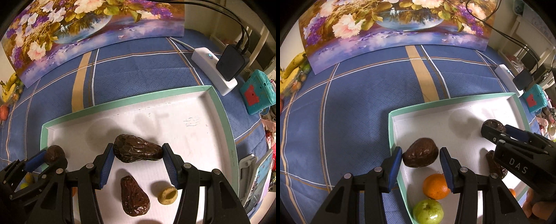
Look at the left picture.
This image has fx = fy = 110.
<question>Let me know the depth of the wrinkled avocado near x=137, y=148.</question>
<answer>approx. 0.102 metres</answer>
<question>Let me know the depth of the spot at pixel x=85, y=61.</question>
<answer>approx. 0.207 metres</answer>
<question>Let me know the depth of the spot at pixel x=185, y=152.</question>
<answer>approx. 0.126 metres</answer>
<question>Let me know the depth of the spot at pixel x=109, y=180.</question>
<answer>approx. 0.122 metres</answer>
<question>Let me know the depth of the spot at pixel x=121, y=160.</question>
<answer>approx. 0.106 metres</answer>
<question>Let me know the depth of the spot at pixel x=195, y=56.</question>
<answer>approx. 0.173 metres</answer>
